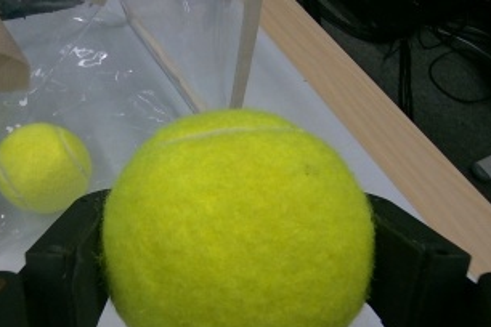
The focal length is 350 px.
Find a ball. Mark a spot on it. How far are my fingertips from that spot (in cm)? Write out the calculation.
Where the fingertips would meet: at (227, 212), depth ≈ 11.2 cm
Ball: at (238, 244), depth ≈ 6.5 cm
Forward = object depth - fingertip depth = 6.5 - 11.2 = -4.7 cm
Right of the fingertips ≈ -0.2 cm
Down from the fingertips ≈ 0.3 cm
Total distance = √(forward² + right² + down²) = √((-4.7)² + (-0.2)² + 0.3²) = 4.7 cm
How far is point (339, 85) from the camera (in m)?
0.40
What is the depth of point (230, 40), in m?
0.25
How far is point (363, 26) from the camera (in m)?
1.43
